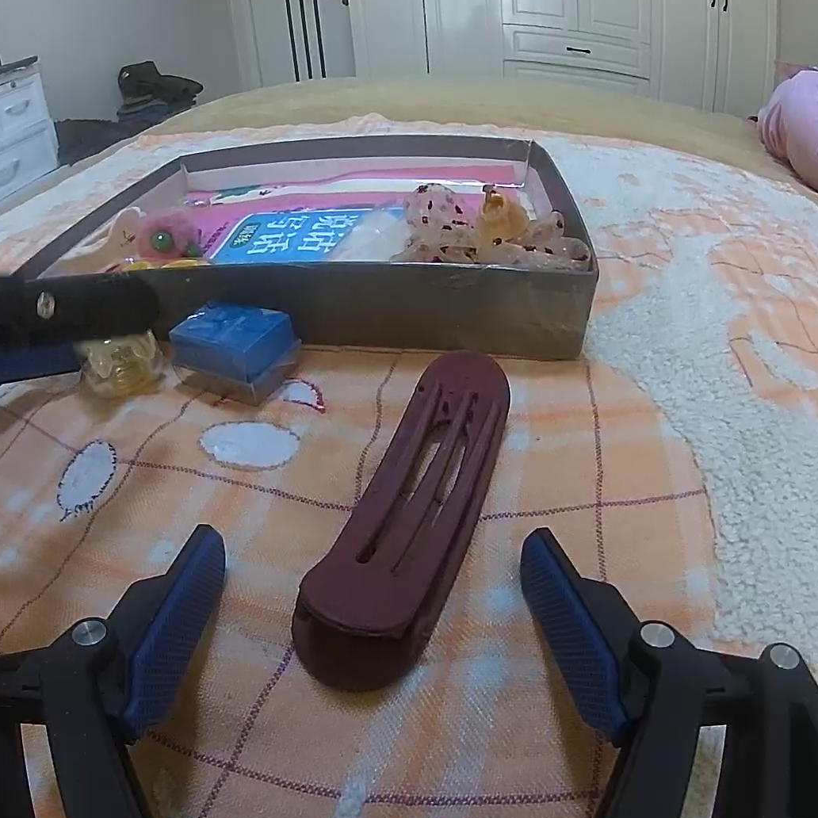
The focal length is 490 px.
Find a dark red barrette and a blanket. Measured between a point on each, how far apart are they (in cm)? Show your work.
Dark red barrette: at (410, 525), depth ≈ 12.0 cm
Blanket: at (774, 445), depth ≈ 13.1 cm
Offset in the image plane ≈ 13.7 cm
Depth offset = 13.1 − 12.0 = 1.1 cm
Total distance = √(offset in the image plane² + depth offset²) = √(13.7² + 1.1²) = 13.7 cm
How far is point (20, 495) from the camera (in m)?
0.143
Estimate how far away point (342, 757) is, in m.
0.081
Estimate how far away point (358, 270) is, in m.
0.173
